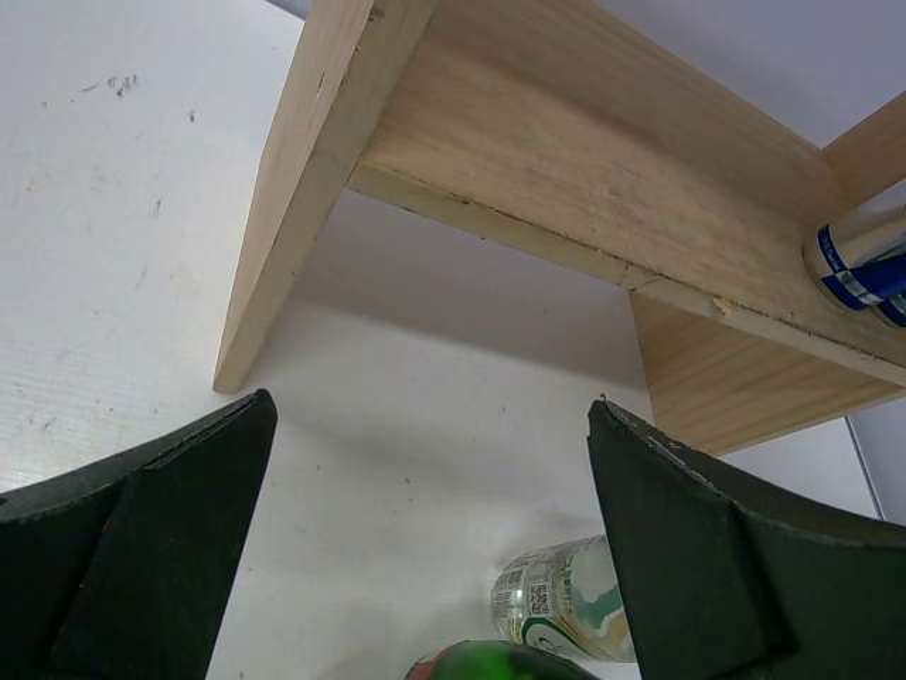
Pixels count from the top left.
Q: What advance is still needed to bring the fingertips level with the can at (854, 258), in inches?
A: I'd say 5.6 inches.
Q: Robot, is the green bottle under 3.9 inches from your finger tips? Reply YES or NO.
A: NO
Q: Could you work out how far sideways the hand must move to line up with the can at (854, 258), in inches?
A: About 8.6 inches to the right.
